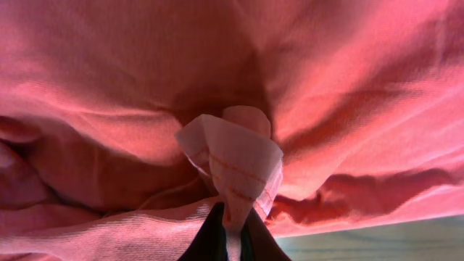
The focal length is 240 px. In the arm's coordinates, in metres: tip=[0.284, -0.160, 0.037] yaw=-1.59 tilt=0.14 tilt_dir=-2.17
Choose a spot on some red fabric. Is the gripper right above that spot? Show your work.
Red fabric: at (118, 67)
Going straight down, the gripper lands at: (223, 154)
Offset right in the image ≈ -0.046 m
Offset up in the image ≈ 0.048 m
Image right, in the arm's axes = (cos(yaw), sin(yaw)) = (cos(-1.59), sin(-1.59)) = (-0.019, -1.000)
Image up, in the arm's axes = (-sin(yaw), cos(yaw)) = (1.000, -0.019)
Move = offset right × image right + offset up × image up = -0.046 × (-0.019, -1.000) + 0.048 × (1.000, -0.019) = (0.049, 0.045) m
Target = tip + move = (0.284, -0.160) + (0.049, 0.045) = (0.333, -0.115) m
Distance to move = √(0.049² + 0.045²) = 0.067 m
Lined up (within 0.02 m)? 0.067 ≥ 0.02, so no
